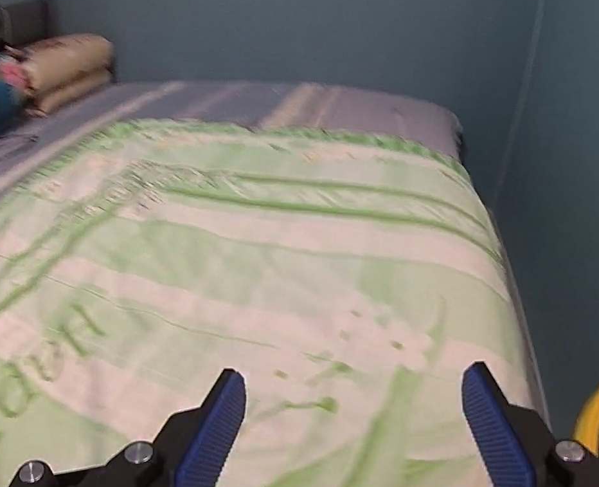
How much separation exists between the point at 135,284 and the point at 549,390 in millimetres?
992

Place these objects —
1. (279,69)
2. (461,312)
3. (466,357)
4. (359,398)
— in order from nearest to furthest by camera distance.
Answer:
(359,398) → (466,357) → (461,312) → (279,69)

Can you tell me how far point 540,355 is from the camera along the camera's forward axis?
0.949 m

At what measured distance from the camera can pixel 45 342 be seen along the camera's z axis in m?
0.374

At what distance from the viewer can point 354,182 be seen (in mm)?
678

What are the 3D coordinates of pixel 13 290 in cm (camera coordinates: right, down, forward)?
(-40.7, 5.5, 44.6)

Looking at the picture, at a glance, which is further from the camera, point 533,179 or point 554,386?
point 533,179

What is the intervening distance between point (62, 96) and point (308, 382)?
1823 millimetres

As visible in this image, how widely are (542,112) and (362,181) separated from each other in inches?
41.19

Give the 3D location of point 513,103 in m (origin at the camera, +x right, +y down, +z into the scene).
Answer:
(0.927, -0.649, 1.499)

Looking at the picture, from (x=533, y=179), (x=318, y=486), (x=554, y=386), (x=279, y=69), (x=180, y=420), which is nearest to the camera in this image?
(x=180, y=420)

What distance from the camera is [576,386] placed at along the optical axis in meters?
0.709

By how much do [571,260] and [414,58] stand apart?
110.6cm

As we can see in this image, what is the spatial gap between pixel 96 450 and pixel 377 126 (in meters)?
1.100

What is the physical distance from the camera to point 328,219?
1.911ft

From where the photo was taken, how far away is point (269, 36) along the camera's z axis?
1.652m

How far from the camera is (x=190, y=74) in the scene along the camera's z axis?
1836mm

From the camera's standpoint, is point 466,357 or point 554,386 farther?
point 554,386

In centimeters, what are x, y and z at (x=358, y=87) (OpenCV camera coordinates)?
(25.1, -71.0, 167.6)

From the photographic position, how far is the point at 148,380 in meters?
0.338

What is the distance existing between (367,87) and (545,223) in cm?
98.3

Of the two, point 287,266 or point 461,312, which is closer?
point 461,312

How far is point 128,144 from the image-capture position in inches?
34.90
